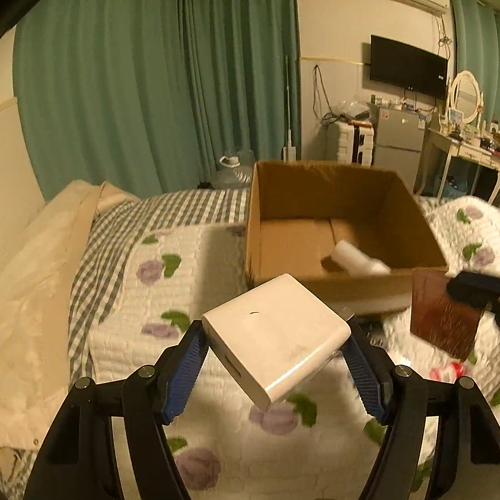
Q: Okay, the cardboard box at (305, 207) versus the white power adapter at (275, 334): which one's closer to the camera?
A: The white power adapter
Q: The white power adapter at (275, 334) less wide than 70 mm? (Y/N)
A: Y
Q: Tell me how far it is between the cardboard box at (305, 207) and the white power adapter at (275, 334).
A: 11.6 in
